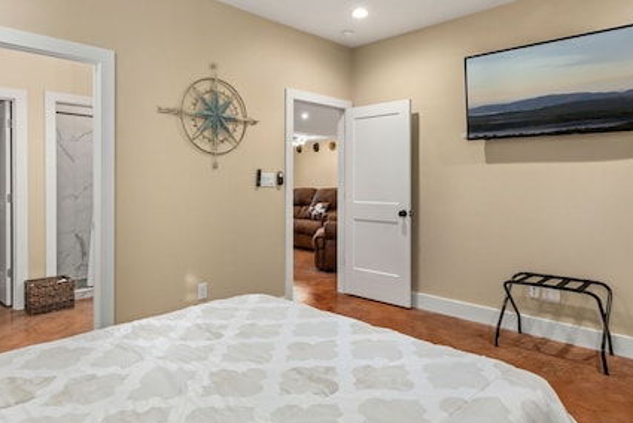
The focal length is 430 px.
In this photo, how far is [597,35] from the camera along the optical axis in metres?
3.04

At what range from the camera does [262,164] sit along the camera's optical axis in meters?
3.85

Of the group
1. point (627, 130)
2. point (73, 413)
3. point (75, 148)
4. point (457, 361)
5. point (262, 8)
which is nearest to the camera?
point (73, 413)

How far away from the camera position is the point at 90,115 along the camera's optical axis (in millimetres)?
4460

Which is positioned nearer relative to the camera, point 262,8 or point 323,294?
point 262,8

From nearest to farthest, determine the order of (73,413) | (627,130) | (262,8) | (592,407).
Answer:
(73,413) < (592,407) < (627,130) < (262,8)

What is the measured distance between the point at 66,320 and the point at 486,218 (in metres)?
3.74

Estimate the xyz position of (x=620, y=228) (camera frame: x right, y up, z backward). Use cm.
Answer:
(217, -11, -314)

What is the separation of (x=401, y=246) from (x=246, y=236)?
59.9 inches

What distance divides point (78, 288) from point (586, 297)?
184 inches

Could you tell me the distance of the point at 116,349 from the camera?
5.44 ft

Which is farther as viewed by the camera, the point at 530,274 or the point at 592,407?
the point at 530,274

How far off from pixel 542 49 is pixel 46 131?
14.6 ft

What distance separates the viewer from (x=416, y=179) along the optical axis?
14.1 ft

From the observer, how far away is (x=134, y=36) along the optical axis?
9.75 feet

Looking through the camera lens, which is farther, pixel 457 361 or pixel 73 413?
pixel 457 361

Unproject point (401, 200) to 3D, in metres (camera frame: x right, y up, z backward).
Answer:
(0.82, 0.12, -4.20)

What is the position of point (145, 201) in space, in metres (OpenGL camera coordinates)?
(-1.24, 0.08, -3.10)

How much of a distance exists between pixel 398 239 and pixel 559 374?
176 centimetres

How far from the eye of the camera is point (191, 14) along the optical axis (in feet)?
10.7

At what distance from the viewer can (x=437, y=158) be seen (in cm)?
412

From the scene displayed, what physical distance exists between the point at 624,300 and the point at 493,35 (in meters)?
2.31

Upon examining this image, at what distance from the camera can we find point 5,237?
4023 millimetres
